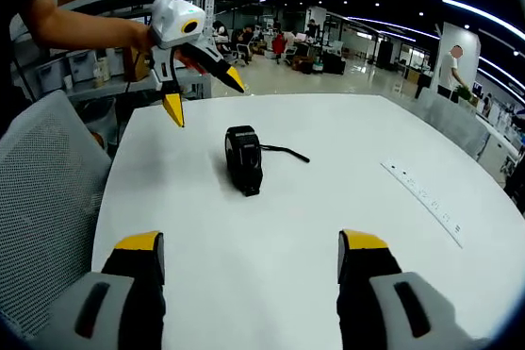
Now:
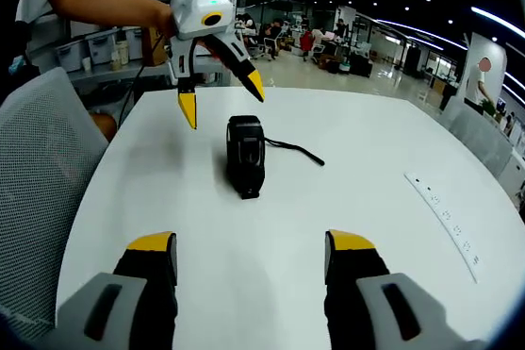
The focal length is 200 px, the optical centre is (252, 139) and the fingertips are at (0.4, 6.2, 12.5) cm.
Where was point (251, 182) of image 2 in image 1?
[252, 181]
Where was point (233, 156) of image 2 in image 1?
[234, 161]
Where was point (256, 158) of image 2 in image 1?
[255, 160]
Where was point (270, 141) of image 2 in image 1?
[262, 146]
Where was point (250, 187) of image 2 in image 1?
[252, 186]
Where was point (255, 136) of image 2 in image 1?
[253, 143]
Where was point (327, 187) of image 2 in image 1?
[314, 180]
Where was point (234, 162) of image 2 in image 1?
[235, 167]
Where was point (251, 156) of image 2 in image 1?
[251, 159]
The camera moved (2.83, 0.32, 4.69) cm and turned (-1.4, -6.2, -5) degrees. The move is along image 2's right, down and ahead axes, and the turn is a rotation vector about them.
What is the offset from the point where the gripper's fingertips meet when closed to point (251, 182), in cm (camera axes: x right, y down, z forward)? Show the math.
Same point in image 1: (252, 181)
Lens distortion: small
With the camera's turn undone = (252, 181) rotated by (1.4, 6.2, 5) degrees = (270, 177)
Parallax in x = 270 - 251 = 19 px
Pixels from centre = 270 - 252 = 18 px
Depth = (focal length · move right - pixels from centre · move ahead) / parallax = (200 · 2.83 - 18 · 4.69) / 19 = (566 - 84.42) / 19 = 481.58 / 19 = 25.3 cm
Right of the camera = (x - centre x) · depth / focal length = (251 - 252) · 25.3 / 200 = -0.1 cm
Down from the camera = (y - centre y) · depth / focal length = (182 - 139) · 25.3 / 200 = 5.4 cm
Offset = (right, down, depth) - fingertips = (-0.1, 5.4, 25.3) - (0.4, 6.2, 12.5) = (-0.5, -0.8, 12.8) cm
If I closed now, would that point be between the fingertips? no
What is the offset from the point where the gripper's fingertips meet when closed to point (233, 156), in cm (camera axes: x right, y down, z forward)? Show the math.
Same point in image 1: (234, 161)
Lens distortion: small
With the camera's turn undone = (234, 161) rotated by (1.4, 6.2, 5) degrees = (254, 155)
Parallax in x = 254 - 233 = 21 px
Pixels from centre = 254 - 252 = 2 px
Depth = (focal length · move right - pixels from centre · move ahead) / parallax = (200 · 2.83 - 2 · 4.69) / 21 = (566 - 9.38) / 21 = 556.62 / 21 = 26.5 cm
Right of the camera = (x - centre x) · depth / focal length = (233 - 252) · 26.5 / 200 = -2.5 cm
Down from the camera = (y - centre y) · depth / focal length = (156 - 139) · 26.5 / 200 = 2.3 cm
Offset = (right, down, depth) - fingertips = (-2.5, 2.3, 26.5) - (0.4, 6.2, 12.5) = (-2.9, -3.9, 14.0) cm
If I closed now, would that point be between the fingertips? no
